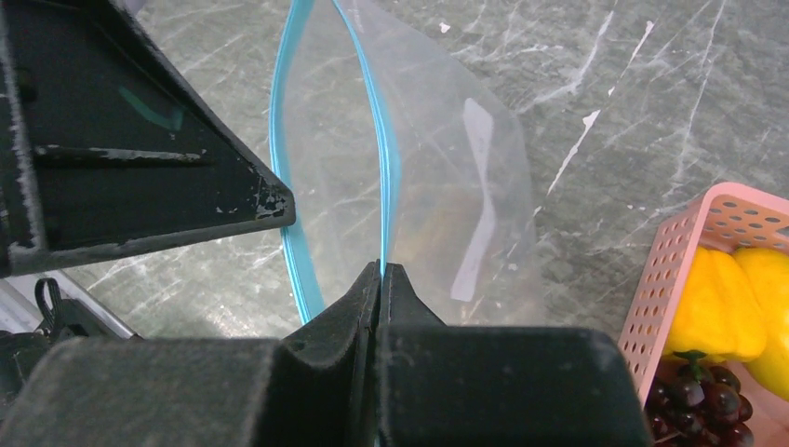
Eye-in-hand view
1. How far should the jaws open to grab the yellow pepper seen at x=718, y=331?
0.057m
